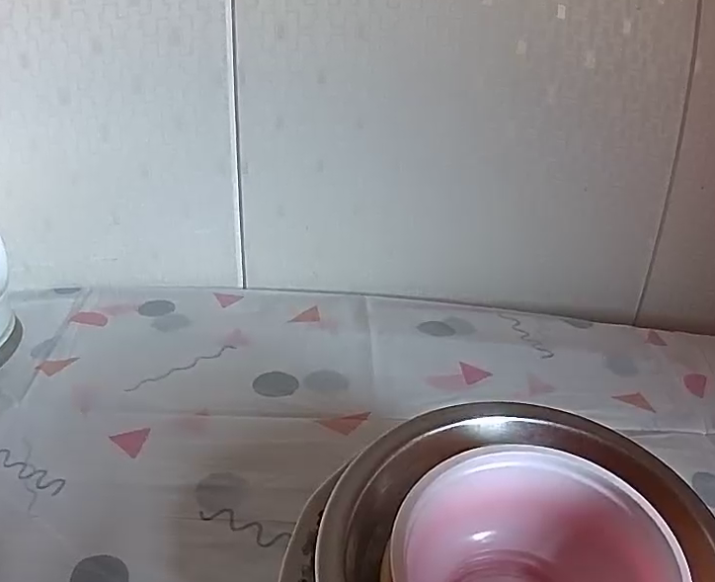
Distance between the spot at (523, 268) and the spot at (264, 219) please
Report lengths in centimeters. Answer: about 23.9 centimeters
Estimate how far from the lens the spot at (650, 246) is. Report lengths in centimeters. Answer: about 55.5 centimeters
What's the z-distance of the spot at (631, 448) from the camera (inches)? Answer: about 9.9 inches
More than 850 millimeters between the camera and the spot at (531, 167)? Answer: no
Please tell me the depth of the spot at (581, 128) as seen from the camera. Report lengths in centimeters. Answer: about 50.0 centimeters
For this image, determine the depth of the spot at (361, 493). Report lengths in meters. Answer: about 0.213 meters
